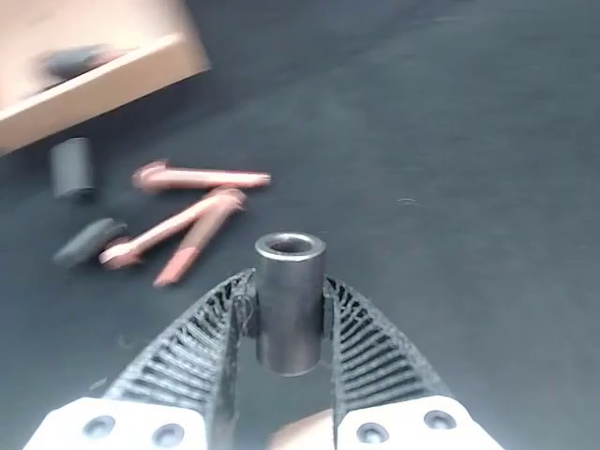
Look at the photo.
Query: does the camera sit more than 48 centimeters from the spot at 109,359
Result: No.
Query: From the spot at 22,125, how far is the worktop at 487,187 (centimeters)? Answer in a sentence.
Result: The estimated distance from the worktop at 487,187 to the spot at 22,125 is 29.0 centimeters.
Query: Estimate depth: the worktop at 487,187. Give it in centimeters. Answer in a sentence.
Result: The distance from the camera to the worktop at 487,187 is 26.0 centimeters.
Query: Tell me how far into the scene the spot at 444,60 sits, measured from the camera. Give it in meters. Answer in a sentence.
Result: The spot at 444,60 sits 0.273 meters from the camera.
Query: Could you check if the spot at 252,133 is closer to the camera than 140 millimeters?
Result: No.
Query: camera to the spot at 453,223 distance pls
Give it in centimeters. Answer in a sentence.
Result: Relative to the camera, the spot at 453,223 sits at a depth of 26.0 centimeters.
